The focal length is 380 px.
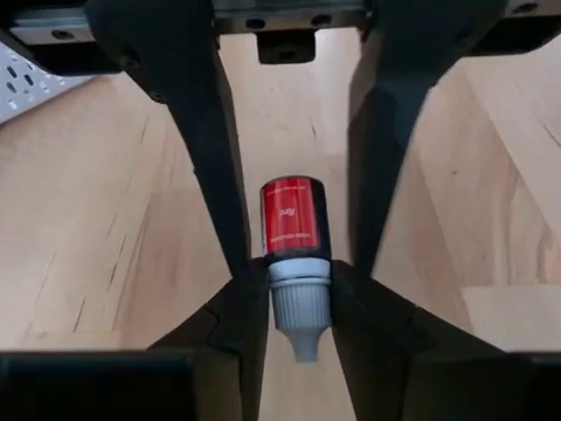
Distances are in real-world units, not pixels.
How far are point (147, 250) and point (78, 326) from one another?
43 millimetres

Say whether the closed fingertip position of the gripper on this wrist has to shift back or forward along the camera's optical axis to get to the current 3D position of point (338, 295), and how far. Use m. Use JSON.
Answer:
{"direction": "back", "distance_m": 0.018}

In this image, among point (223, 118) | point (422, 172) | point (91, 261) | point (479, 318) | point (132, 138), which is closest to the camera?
point (223, 118)

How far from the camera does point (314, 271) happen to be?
97mm

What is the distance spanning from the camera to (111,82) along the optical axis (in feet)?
0.841

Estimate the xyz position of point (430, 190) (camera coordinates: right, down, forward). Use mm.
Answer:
(73, -10, 187)

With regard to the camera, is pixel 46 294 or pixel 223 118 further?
pixel 46 294

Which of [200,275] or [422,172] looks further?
[422,172]

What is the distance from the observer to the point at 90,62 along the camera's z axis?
13.6 centimetres

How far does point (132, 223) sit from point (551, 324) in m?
0.184

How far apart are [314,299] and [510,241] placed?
4.60 inches

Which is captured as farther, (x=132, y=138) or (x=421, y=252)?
(x=132, y=138)

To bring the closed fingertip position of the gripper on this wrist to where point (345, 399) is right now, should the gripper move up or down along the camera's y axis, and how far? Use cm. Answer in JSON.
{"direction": "down", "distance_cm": 4.7}

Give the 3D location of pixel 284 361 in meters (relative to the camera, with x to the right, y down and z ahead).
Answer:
(0.001, 0.057, 0.142)

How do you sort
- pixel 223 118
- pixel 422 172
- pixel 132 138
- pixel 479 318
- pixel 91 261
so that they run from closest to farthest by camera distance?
pixel 223 118 < pixel 479 318 < pixel 91 261 < pixel 422 172 < pixel 132 138

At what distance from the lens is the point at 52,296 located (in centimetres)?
16.3

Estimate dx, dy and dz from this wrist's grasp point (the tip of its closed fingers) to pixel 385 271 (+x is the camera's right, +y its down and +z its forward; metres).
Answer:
(0.039, 0.006, 0.053)

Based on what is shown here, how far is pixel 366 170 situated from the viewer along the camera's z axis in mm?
102

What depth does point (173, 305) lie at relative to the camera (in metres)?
0.158

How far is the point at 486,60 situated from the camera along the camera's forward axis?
0.808 ft

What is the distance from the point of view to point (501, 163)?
0.640 feet

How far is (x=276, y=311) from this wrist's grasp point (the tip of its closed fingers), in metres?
0.014

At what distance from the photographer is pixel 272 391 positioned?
0.137 meters

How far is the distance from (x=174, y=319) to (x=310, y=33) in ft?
0.393

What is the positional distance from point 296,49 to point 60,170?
6.18 inches

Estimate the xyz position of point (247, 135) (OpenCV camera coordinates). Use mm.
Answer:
(-19, -43, 217)

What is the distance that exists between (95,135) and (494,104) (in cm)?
23.6
